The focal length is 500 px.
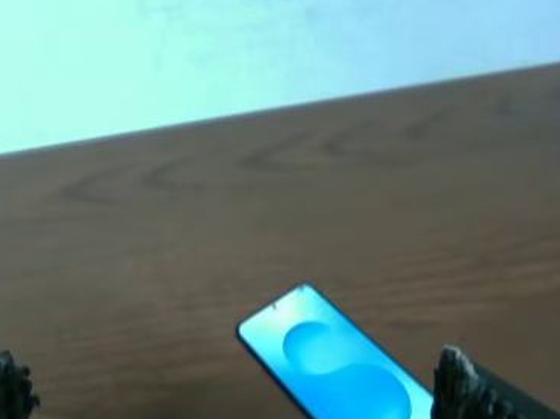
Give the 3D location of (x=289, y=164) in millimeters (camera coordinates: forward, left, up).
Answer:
(551, -9, 49)

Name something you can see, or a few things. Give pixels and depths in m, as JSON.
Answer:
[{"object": "phone", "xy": [337, 382], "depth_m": 0.345}]

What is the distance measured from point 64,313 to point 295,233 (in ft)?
0.697

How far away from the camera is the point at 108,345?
0.367 meters

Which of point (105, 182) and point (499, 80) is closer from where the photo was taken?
point (105, 182)

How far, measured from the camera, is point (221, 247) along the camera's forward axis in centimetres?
45.1

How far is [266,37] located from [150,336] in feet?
1.213

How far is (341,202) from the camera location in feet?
1.654

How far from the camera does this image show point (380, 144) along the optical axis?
0.587m

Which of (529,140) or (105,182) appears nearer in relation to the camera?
(105,182)

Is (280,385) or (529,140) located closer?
(280,385)

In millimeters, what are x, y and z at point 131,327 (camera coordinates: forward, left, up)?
(381, 115, -92)

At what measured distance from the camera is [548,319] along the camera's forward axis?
15.88 inches

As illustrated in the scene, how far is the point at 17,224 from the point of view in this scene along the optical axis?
465 mm

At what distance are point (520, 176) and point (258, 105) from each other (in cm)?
30.7

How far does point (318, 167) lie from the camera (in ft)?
1.802

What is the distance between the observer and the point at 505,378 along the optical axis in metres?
0.363

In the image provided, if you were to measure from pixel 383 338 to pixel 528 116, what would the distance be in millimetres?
404
